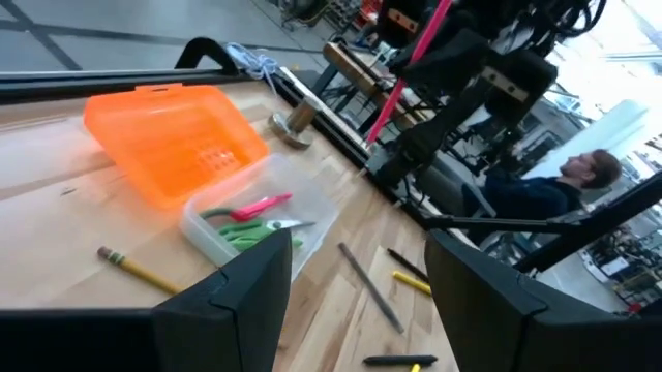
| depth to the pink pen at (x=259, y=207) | 16.5 inches. |
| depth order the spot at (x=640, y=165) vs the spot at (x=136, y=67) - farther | The spot at (x=640, y=165). |
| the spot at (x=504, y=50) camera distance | 12.7 inches. |
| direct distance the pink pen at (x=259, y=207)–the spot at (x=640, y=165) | 223.2 inches. |
